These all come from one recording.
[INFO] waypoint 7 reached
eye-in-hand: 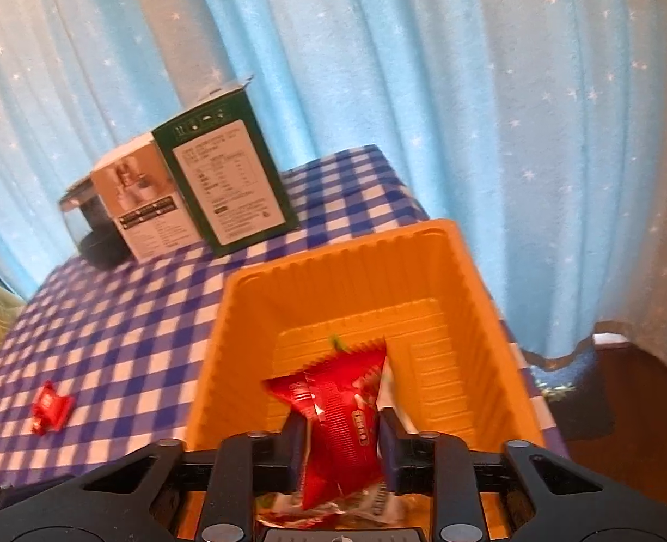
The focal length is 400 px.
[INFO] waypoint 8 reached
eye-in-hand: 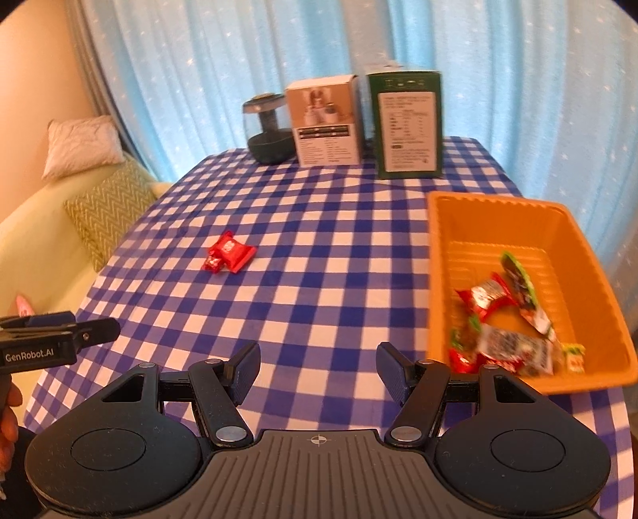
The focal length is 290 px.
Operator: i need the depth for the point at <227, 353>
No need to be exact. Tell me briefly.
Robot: The point at <227, 353> is at a depth of 32 centimetres.
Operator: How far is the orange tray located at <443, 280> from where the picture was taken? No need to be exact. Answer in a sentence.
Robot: The orange tray located at <443, 280> has a depth from the camera of 27 centimetres.
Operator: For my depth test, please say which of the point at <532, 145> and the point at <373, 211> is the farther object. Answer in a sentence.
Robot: For the point at <532, 145> versus the point at <373, 211>, the deeper object is the point at <532, 145>.
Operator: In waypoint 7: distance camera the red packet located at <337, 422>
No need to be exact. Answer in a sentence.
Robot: Judging by eye, the red packet located at <337, 422> is 12 centimetres from the camera.
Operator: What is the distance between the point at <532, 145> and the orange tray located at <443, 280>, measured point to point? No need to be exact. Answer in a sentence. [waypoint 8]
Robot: The orange tray located at <443, 280> lies at a distance from the point at <532, 145> of about 68 centimetres.
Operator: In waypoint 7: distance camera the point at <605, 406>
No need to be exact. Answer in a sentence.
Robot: The camera is separated from the point at <605, 406> by 92 centimetres.
